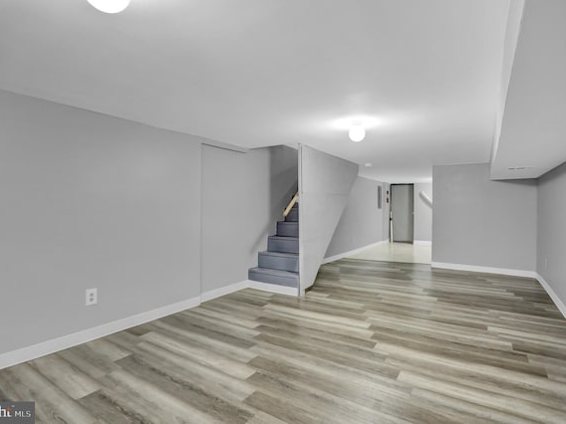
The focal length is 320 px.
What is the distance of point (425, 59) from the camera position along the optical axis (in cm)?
192

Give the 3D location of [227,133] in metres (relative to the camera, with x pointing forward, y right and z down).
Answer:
(3.91, -0.68, -0.96)

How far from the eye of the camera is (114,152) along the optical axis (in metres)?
3.18

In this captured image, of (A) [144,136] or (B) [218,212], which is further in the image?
(B) [218,212]

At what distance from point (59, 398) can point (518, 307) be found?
479 centimetres

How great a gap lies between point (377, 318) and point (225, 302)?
6.34ft

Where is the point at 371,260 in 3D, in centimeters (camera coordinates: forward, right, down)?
(749, 208, 114)

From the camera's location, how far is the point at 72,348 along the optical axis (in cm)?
279

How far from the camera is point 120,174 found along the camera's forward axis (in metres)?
3.23

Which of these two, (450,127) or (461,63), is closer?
(461,63)

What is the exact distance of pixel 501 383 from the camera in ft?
7.34

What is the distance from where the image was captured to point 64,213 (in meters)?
2.81

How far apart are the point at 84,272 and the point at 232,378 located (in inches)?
67.4

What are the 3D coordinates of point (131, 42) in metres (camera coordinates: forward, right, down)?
(1.76, -0.84, -0.94)

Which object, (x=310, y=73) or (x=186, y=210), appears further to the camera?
(x=186, y=210)

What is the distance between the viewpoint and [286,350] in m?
2.78

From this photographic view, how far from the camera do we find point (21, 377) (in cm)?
232

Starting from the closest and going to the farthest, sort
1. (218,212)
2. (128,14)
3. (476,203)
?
(128,14) < (218,212) < (476,203)

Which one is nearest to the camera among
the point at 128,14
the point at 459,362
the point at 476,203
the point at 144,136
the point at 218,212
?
the point at 128,14

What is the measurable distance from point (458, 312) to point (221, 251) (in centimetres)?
313

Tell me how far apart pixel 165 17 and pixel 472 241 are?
6.48 m

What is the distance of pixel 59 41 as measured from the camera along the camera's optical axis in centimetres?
177

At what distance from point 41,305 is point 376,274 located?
16.4 feet
